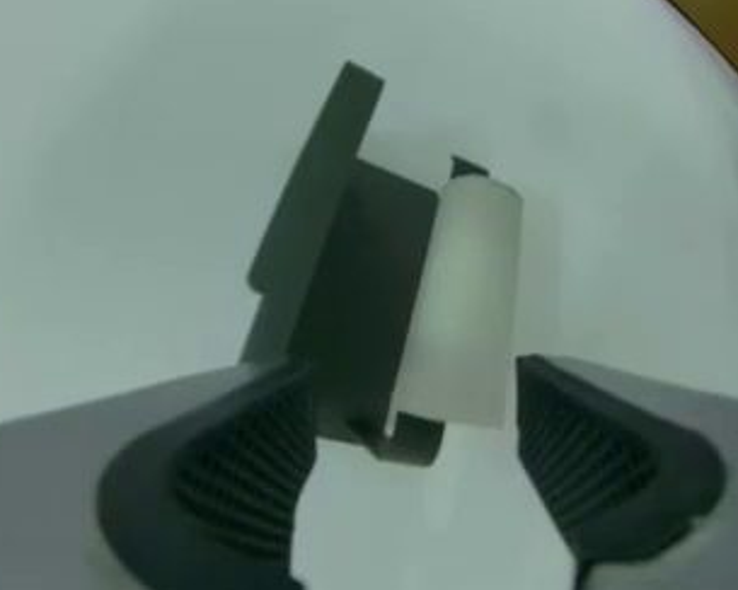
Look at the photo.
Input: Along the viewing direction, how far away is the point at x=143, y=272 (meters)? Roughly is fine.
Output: Approximately 0.19 meters.
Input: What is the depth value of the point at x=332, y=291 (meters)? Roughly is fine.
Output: Approximately 0.22 meters.
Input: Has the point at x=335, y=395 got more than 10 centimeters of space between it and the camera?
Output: Yes.
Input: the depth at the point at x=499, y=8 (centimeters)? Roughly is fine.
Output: Approximately 29 centimeters.
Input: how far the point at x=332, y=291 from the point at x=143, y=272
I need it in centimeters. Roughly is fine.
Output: Approximately 11 centimeters.
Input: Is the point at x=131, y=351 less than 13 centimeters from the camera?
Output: No.
